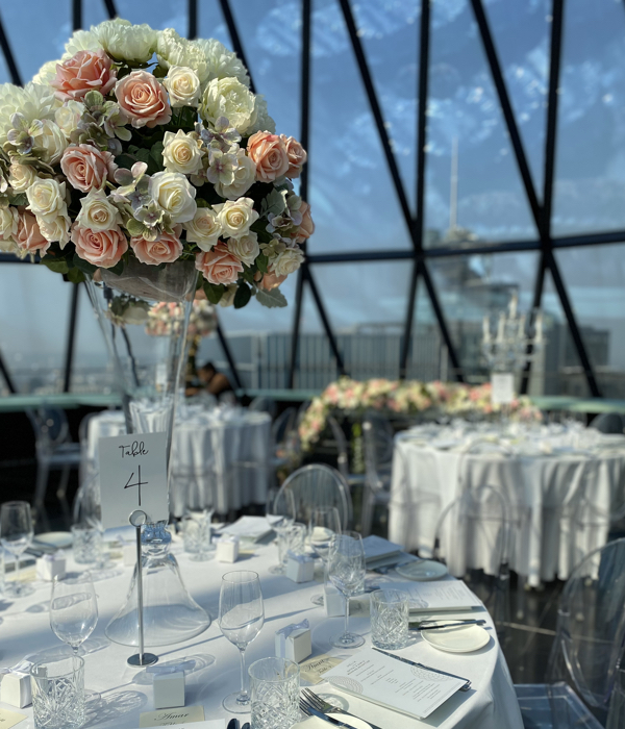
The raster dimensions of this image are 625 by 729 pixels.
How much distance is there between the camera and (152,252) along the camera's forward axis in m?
1.36

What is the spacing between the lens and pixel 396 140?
8320mm

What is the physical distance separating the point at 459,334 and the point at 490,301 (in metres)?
0.59

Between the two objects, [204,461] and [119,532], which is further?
[204,461]

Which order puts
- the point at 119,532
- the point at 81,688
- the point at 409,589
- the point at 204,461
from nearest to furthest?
the point at 81,688 → the point at 409,589 → the point at 119,532 → the point at 204,461

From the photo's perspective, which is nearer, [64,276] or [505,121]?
[64,276]

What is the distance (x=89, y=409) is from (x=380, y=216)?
4.74 m

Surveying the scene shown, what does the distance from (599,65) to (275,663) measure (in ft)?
25.4

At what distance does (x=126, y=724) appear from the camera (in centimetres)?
120

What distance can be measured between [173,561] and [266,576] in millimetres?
426

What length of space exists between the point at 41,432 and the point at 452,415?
13.4 ft

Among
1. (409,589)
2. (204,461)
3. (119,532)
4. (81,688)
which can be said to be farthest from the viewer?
(204,461)

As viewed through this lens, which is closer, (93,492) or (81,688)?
(81,688)

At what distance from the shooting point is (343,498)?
274 cm

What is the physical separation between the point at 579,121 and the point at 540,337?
3664mm

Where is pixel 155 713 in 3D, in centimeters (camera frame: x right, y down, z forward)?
(-29, 66, 122)

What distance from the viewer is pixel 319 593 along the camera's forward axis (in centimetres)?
181

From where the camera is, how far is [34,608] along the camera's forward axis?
1739 mm

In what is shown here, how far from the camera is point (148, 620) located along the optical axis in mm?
1529

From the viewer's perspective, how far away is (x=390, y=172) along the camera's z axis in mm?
8359

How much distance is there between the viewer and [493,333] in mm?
5316

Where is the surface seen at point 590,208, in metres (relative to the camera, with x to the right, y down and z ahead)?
(3.24, -1.82, 7.57)

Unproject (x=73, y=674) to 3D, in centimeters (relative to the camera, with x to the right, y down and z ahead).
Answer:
(-43, 56, 117)
